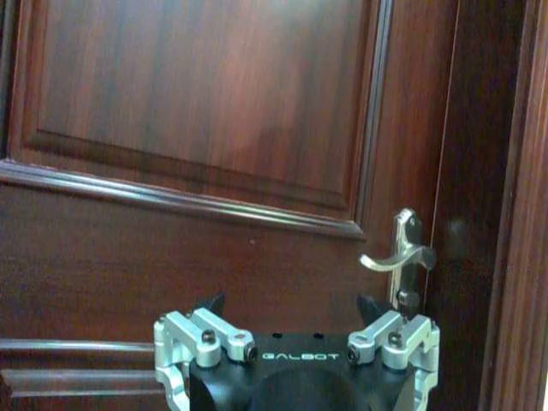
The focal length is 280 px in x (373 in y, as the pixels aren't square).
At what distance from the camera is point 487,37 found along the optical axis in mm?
373

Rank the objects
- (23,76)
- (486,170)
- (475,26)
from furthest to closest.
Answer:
(475,26) → (486,170) → (23,76)

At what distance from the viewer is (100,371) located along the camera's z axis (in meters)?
0.311

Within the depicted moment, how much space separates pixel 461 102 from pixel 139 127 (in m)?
0.430

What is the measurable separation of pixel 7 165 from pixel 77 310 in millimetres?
130

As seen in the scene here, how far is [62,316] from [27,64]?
0.200 meters

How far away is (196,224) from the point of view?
332mm

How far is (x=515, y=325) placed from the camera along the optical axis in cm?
32.6

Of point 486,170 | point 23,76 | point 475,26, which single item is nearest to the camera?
point 23,76

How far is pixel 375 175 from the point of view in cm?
39.7

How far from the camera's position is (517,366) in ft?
1.069

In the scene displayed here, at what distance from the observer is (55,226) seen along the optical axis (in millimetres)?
291

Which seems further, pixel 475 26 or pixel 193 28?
pixel 475 26

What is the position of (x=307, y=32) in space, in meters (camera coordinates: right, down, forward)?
(0.036, -0.172, 0.362)

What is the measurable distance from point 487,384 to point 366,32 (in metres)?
0.370

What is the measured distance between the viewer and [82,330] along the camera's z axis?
30.3 centimetres

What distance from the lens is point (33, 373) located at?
293mm

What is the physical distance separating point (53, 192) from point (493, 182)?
20.17 inches

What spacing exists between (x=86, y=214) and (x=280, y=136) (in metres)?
0.233

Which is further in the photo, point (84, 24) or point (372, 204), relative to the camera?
point (372, 204)

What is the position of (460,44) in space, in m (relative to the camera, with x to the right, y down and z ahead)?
(0.265, -0.180, 0.406)

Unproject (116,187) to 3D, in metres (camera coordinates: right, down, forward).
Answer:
(-0.183, -0.017, 0.308)

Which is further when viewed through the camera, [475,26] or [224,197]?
[475,26]
